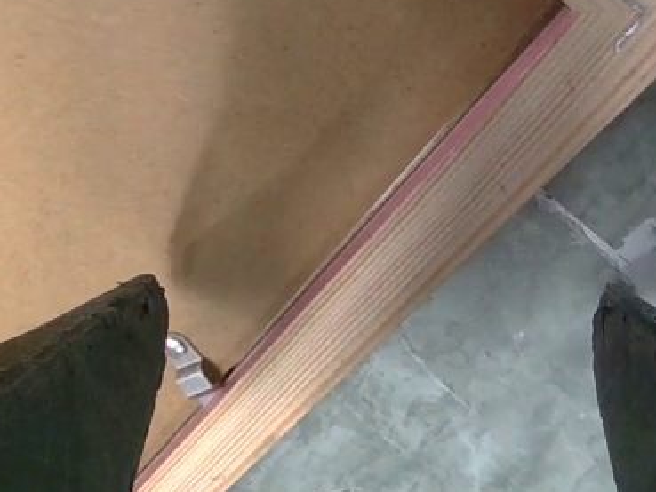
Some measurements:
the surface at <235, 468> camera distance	176 mm
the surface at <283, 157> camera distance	141 mm
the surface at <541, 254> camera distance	149 mm
